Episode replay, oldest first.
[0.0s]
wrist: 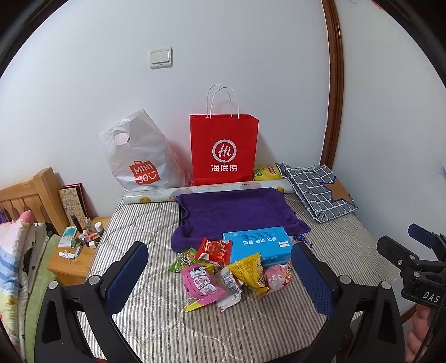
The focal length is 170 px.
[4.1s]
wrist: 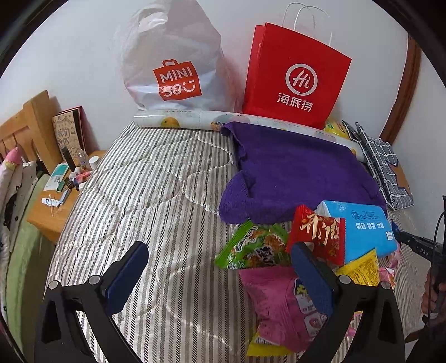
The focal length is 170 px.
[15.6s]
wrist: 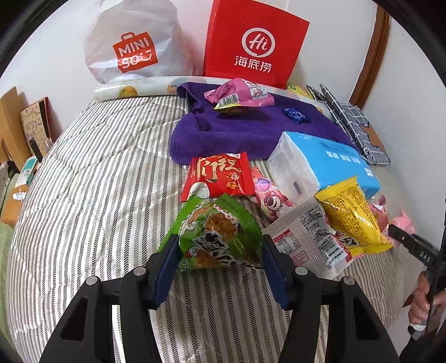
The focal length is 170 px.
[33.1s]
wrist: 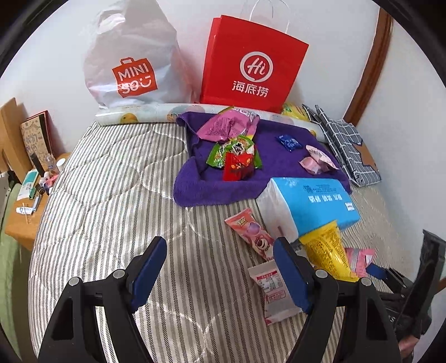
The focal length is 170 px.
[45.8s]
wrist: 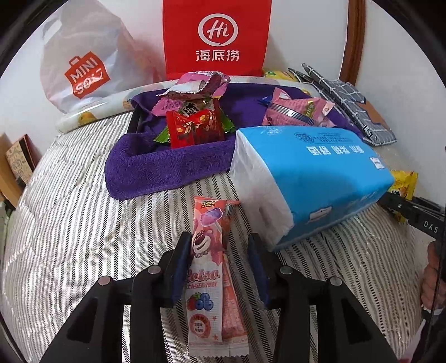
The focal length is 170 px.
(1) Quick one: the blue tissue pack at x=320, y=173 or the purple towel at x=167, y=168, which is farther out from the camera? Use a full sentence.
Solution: Between the purple towel at x=167, y=168 and the blue tissue pack at x=320, y=173, the one lying at greater depth is the purple towel.
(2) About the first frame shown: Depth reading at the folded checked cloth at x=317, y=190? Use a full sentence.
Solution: The folded checked cloth at x=317, y=190 lies at roughly 612 mm from the camera.
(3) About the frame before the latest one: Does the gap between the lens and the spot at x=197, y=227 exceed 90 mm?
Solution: Yes.
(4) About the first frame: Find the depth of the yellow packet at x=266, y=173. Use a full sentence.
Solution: Along the camera's viewing axis, the yellow packet at x=266, y=173 is 693 mm out.
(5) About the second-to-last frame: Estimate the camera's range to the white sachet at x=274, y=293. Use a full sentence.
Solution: From where the picture was taken, the white sachet at x=274, y=293 is about 155 mm away.
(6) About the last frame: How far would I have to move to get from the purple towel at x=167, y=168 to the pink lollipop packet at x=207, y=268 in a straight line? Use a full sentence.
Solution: The actual distance between the purple towel at x=167, y=168 and the pink lollipop packet at x=207, y=268 is close to 86 mm.
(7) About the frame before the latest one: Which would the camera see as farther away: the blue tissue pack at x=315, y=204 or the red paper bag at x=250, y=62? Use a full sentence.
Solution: Comparing the blue tissue pack at x=315, y=204 with the red paper bag at x=250, y=62, the object at greater depth is the red paper bag.
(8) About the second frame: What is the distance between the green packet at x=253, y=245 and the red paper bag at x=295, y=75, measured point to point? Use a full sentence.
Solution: The direct distance between the green packet at x=253, y=245 and the red paper bag at x=295, y=75 works out to 381 mm.
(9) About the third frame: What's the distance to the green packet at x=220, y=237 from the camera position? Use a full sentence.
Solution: The depth of the green packet at x=220, y=237 is 92 mm.
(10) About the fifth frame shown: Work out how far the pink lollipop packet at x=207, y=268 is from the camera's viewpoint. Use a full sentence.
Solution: Along the camera's viewing axis, the pink lollipop packet at x=207, y=268 is 96 mm out.
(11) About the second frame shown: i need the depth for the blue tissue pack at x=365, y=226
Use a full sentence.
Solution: Measured from the camera, the blue tissue pack at x=365, y=226 is 161 mm away.
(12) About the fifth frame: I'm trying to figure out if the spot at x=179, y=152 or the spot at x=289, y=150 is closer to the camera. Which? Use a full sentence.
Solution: In the depth comparison of the spot at x=179, y=152 and the spot at x=289, y=150, the closer one is the spot at x=289, y=150.
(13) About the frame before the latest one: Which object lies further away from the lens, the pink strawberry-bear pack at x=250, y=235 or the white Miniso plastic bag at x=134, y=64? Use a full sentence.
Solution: Depth comparison of the pink strawberry-bear pack at x=250, y=235 and the white Miniso plastic bag at x=134, y=64: the farther is the white Miniso plastic bag.
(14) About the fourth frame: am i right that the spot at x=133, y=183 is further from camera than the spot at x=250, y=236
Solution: Yes.
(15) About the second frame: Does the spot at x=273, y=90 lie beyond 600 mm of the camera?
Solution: No.
